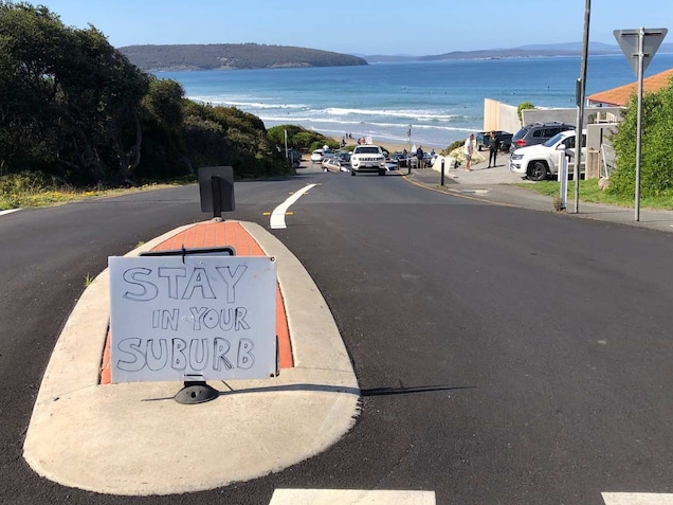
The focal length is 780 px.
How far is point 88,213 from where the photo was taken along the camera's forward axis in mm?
15367

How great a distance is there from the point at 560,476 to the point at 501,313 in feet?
10.3

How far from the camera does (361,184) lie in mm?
26891

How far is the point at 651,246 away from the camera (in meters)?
10.9

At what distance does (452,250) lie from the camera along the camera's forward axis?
34.2 feet

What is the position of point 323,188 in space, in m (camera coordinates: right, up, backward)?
(-0.41, 1.95, -23.92)

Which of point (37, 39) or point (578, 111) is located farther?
point (37, 39)

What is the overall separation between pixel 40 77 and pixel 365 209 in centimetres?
1962

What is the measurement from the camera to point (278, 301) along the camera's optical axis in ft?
23.6

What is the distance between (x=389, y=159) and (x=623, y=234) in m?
39.4

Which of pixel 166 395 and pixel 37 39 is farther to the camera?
pixel 37 39

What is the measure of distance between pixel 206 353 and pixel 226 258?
23.8 inches

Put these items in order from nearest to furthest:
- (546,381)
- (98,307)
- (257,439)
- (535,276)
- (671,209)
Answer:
1. (257,439)
2. (546,381)
3. (98,307)
4. (535,276)
5. (671,209)

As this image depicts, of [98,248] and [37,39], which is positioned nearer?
[98,248]

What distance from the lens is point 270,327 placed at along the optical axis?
16.0ft

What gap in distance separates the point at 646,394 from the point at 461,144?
2431 inches

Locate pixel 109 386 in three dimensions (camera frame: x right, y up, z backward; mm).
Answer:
(-1516, -898, -5211)

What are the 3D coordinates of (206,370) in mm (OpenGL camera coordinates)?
(-809, -734, -4861)

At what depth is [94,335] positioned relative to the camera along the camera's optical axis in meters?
6.19

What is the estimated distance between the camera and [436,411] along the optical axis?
4932 millimetres

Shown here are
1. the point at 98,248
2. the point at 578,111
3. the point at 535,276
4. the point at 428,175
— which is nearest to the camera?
the point at 535,276

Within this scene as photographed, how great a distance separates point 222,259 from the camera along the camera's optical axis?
4.81 meters

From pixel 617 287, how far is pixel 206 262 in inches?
200
